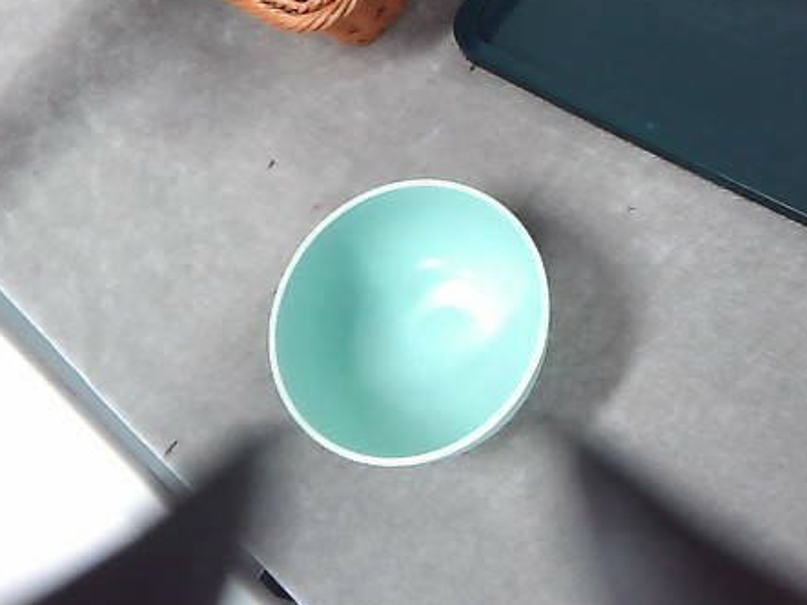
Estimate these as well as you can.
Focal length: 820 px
The up/down offset of the flat dark green tray at pixel <744, 15> from the tool axis, in the gripper frame, is 3 cm up.
Counting only the direction the gripper points, the flat dark green tray at pixel <744, 15> is ahead of the jaw tips by 29 cm.
Compared with the jaws, the flat dark green tray at pixel <744, 15> is off to the right.
